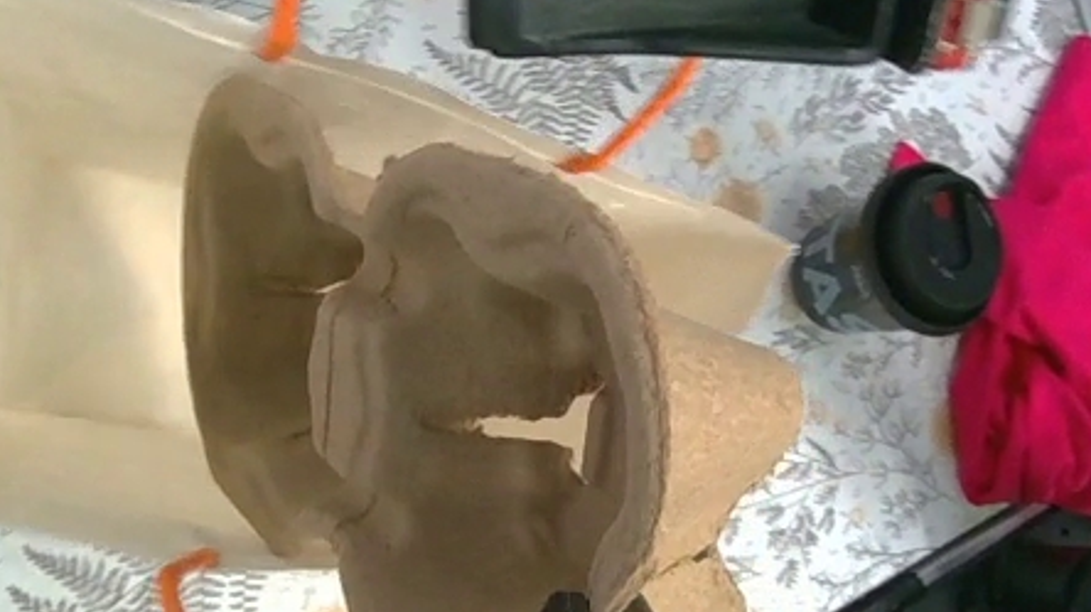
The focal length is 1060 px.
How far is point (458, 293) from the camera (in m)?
0.168
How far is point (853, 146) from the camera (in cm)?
65.2
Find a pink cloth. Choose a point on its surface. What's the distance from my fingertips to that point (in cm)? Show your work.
Where the fingertips would meet: at (603, 594), depth ≈ 14.9 cm
Pink cloth: at (1079, 364), depth ≈ 66.1 cm
Forward = object depth - fingertip depth = 66.1 - 14.9 = 51.2 cm
Right of the fingertips ≈ 29.1 cm
Down from the fingertips ≈ -7.9 cm
Straight-line distance = sqrt(forward^2 + right^2 + down^2) = sqrt(51.2^2 + 29.1^2 + (-7.9)^2) = 59.4 cm
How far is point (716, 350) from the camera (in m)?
0.146
